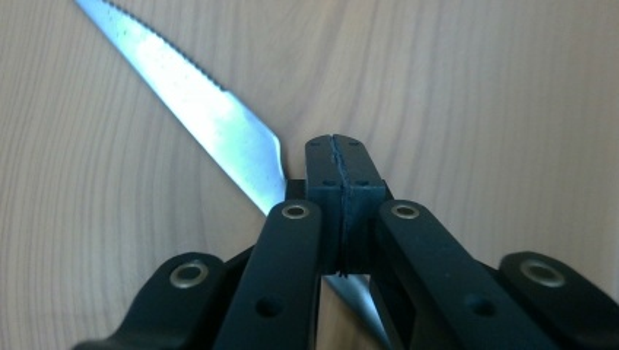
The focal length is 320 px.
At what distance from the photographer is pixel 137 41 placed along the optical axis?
0.118 m

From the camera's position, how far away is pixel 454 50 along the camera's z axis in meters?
0.119

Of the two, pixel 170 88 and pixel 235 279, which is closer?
pixel 235 279

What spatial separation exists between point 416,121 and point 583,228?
0.236 ft

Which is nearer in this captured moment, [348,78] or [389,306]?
[389,306]

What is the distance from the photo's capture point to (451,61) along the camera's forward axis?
11.9cm

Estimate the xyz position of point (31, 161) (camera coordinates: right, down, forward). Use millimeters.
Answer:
(-103, -5, 116)

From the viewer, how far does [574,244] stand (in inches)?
4.51

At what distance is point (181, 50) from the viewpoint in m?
0.119

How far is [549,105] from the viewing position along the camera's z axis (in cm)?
11.7

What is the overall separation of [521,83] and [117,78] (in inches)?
5.97

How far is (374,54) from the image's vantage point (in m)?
0.119

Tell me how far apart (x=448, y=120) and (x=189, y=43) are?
0.102 metres

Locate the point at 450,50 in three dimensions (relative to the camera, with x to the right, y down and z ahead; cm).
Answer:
(5.3, -4.7, 11.9)

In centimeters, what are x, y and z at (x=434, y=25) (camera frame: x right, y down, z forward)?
(4.7, -5.7, 12.0)

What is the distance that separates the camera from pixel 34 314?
11.3cm

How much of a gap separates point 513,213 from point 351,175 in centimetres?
7.2

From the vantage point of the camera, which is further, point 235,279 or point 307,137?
point 307,137

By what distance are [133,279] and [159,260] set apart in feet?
0.038

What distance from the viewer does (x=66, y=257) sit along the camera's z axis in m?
0.114

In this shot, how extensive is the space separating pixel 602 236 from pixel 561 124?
0.142ft
